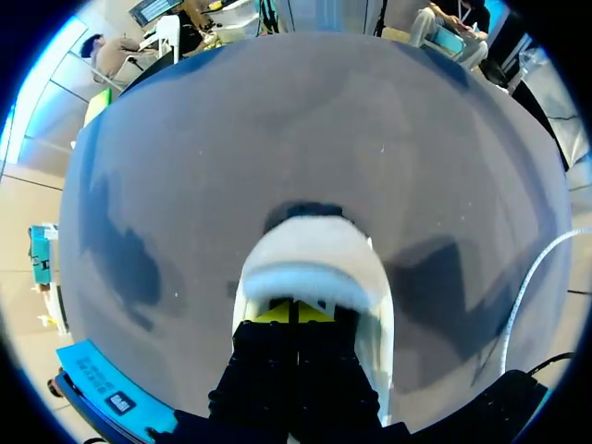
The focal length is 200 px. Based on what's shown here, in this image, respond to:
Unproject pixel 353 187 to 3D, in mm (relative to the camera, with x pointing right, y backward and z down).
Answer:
(54, -169, -36)

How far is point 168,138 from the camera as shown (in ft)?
0.676

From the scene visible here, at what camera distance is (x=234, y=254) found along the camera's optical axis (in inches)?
7.02

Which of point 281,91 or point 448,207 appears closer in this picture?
point 448,207

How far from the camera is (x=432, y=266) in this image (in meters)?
0.152

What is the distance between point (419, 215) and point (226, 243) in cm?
18.7

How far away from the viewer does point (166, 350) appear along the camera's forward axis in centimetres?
18.2

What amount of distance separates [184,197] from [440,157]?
0.286 m

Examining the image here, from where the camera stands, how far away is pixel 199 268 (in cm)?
18.2

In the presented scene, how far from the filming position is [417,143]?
163 millimetres

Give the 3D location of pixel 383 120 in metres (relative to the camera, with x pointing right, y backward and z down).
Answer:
(0.094, -0.170, -0.112)

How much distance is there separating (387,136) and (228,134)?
17.0 centimetres

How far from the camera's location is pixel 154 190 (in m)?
0.201

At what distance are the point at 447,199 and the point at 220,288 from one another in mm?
247

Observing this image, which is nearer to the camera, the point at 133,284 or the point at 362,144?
the point at 362,144

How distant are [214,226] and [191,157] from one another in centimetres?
9.1

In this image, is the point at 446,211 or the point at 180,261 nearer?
the point at 446,211

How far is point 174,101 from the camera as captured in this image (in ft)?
0.702

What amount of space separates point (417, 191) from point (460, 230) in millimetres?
66

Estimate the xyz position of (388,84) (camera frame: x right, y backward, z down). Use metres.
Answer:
(0.115, -0.172, -0.174)

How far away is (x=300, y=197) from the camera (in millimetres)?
175
